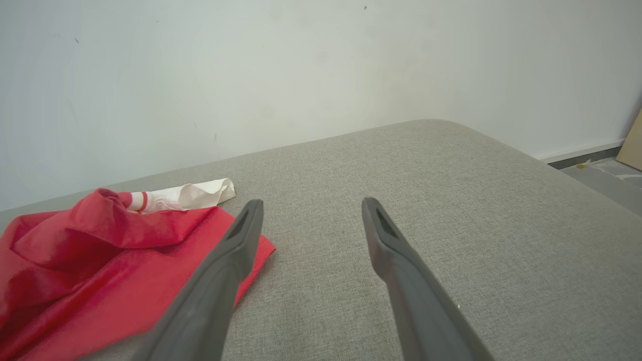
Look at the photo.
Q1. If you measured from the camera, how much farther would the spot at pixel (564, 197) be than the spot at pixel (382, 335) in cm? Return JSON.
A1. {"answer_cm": 8.3}

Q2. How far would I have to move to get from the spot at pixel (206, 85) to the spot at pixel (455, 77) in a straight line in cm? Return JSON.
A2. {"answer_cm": 57.5}

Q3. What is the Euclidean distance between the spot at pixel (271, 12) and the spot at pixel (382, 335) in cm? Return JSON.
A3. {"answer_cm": 57.5}

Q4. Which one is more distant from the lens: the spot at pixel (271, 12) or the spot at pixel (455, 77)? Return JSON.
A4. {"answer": "spot at pixel (455, 77)"}

